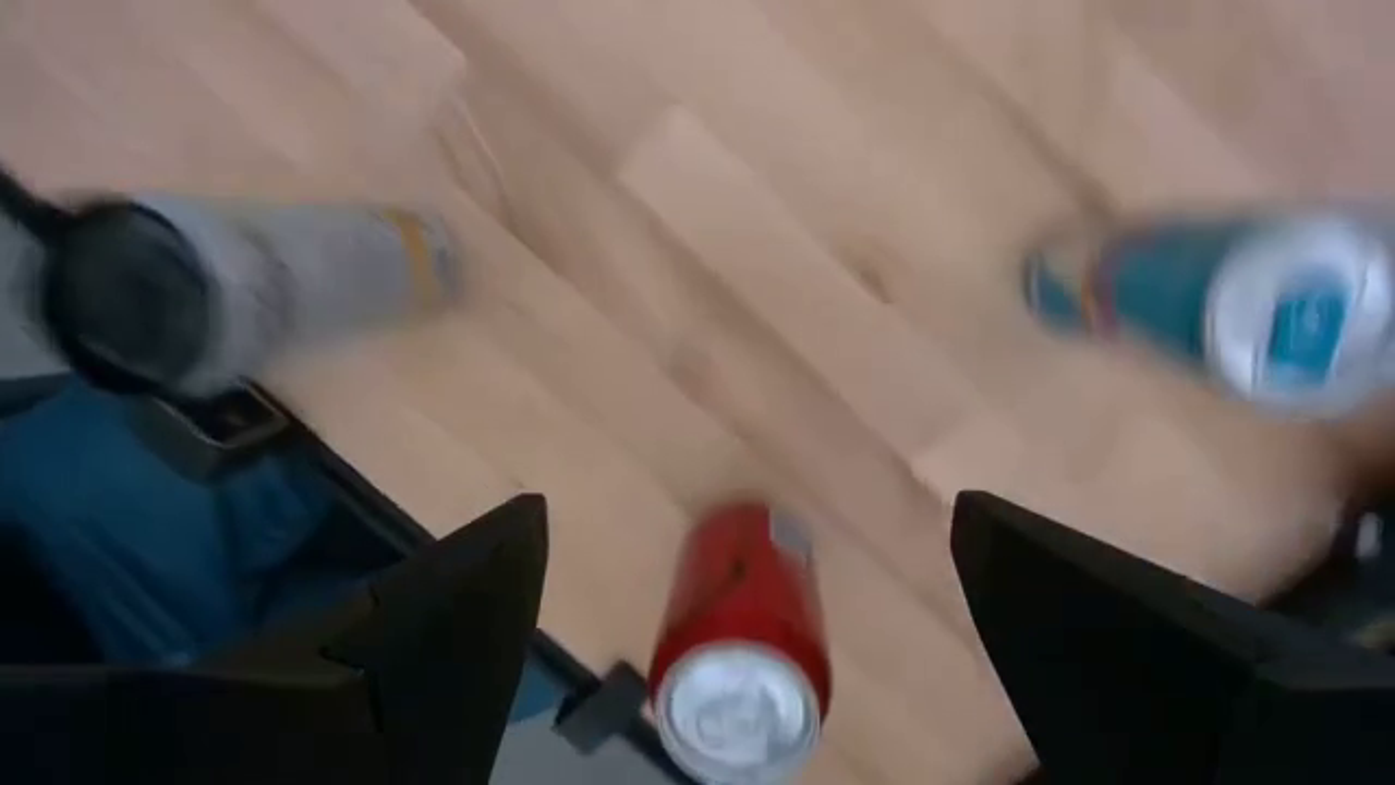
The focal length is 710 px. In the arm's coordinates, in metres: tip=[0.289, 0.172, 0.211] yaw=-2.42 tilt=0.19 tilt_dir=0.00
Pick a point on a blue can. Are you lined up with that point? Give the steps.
Blue can: pixel (1243, 306)
Where the gripper would land: (785, 326)
Error right in the picture ~ 0.117 m
Error up in the picture ~ 0.025 m
Picture right, in the arm's axes = (cos(yaw), sin(yaw)) = (cos(-2.42), sin(-2.42)) = (-0.751, -0.661)
Picture up, in the arm's axes = (-sin(yaw), cos(yaw)) = (0.661, -0.751)
Move = error right * picture right + error up * picture up = 0.117 * (-0.751, -0.661) + 0.025 * (0.661, -0.751) = (-0.071, -0.096) m
New position = tip + move = (0.289, 0.172) + (-0.071, -0.096) = (0.218, 0.076) m
Length of the move = sqrt((-0.071)**2 + (-0.096)**2) = 0.119 m
Lined up (within 0.02 m)? 0.119 >= 0.02, so no
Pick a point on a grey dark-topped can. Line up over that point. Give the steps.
Grey dark-topped can: pixel (197, 284)
Where the gripper would land: (785, 326)
Error right in the picture ~ -0.152 m
Error up in the picture ~ 0.029 m
Picture right, in the arm's axes = (cos(yaw), sin(yaw)) = (cos(-2.42), sin(-2.42)) = (-0.751, -0.661)
Picture up, in the arm's axes = (-sin(yaw), cos(yaw)) = (0.661, -0.751)
Move = error right * picture right + error up * picture up = -0.152 * (-0.751, -0.661) + 0.029 * (0.661, -0.751) = (0.133, 0.079) m
New position = tip + move = (0.289, 0.172) + (0.133, 0.079) = (0.422, 0.251) m
Length of the move = sqrt(0.133**2 + 0.079**2) = 0.155 m
Lined up before moving (within 0.02 m)? 0.155 >= 0.02, so no
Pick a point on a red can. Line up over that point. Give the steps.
Red can: pixel (737, 633)
Where the gripper would land: (785, 326)
Error right in the picture ~ -0.010 m
Error up in the picture ~ -0.086 m
Picture right, in the arm's axes = (cos(yaw), sin(yaw)) = (cos(-2.42), sin(-2.42)) = (-0.751, -0.661)
Picture up, in the arm's axes = (-sin(yaw), cos(yaw)) = (0.661, -0.751)
Move = error right * picture right + error up * picture up = -0.010 * (-0.751, -0.661) + (-0.086) * (0.661, -0.751) = (-0.049, 0.071) m
New position = tip + move = (0.289, 0.172) + (-0.049, 0.071) = (0.240, 0.243) m
Length of the move = sqrt((-0.049)**2 + 0.071**2) = 0.086 m
Lined up before moving (within 0.02 m)? 0.086 >= 0.02, so no
